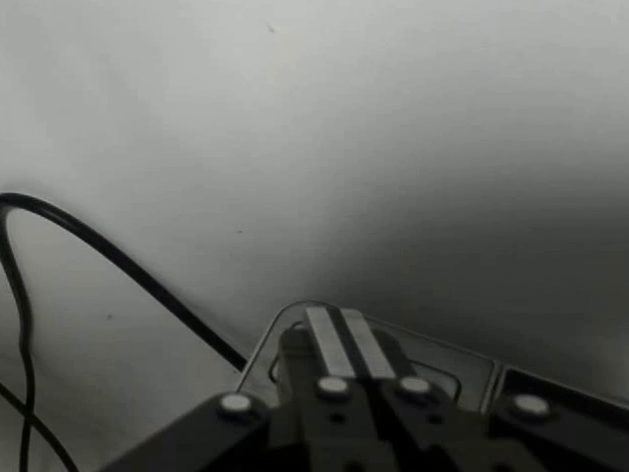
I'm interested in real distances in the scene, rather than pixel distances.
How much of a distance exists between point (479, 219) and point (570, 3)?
7.3 centimetres

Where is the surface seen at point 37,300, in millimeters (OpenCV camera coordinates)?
(-173, 40, 405)

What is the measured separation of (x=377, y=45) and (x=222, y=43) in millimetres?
48

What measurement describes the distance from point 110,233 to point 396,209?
147 mm

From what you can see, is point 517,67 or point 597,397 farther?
point 597,397

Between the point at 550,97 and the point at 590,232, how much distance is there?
4.7 centimetres

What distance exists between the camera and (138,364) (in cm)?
41.5

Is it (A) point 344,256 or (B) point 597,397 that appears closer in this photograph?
(B) point 597,397

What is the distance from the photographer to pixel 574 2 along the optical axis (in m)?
0.166

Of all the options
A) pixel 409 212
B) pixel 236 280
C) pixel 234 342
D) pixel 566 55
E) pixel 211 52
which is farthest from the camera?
pixel 234 342

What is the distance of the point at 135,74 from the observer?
231 millimetres

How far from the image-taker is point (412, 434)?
117 millimetres

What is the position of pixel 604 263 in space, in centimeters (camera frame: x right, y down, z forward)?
(8.4, 0.9, 21.8)

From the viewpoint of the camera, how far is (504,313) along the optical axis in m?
0.251

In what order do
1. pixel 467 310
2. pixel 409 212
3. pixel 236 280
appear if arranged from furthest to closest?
1. pixel 236 280
2. pixel 467 310
3. pixel 409 212

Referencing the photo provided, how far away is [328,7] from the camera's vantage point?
18.8cm

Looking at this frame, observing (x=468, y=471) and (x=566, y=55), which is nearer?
(x=468, y=471)

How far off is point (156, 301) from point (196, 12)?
178 millimetres

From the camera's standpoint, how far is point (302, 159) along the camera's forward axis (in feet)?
0.761

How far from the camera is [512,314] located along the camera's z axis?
0.250m

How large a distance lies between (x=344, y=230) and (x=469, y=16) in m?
0.093

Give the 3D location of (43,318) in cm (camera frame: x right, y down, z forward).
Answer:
(-17.7, 5.3, 42.2)

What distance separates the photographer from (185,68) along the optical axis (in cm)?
22.1
